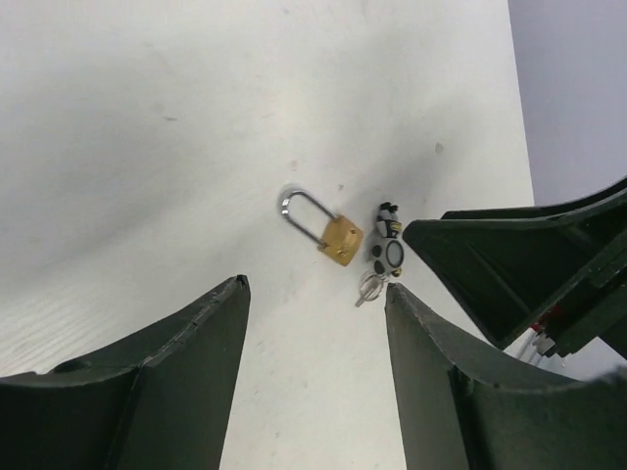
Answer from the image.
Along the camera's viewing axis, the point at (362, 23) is 30.3 cm out.
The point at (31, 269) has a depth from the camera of 18.7 cm.
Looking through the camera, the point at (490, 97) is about 43.4 cm away.
